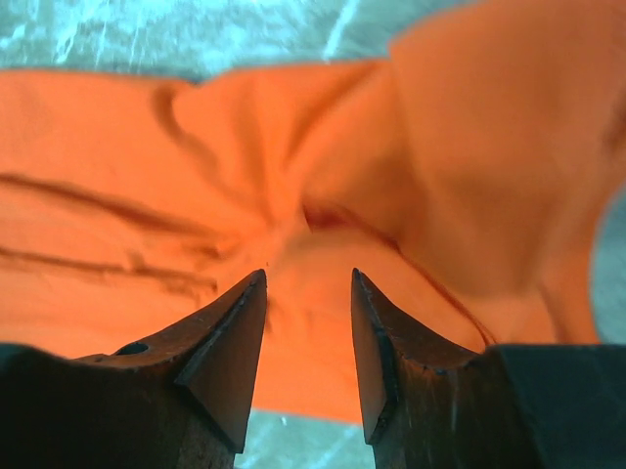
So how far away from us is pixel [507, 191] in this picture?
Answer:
16.2 cm
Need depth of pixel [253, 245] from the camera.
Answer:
20.1 cm
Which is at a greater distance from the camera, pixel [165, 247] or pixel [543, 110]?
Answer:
pixel [165, 247]
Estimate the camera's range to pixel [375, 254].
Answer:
19.1 cm
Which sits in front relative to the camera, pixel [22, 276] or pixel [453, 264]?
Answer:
pixel [453, 264]
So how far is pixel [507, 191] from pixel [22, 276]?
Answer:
28.9 cm
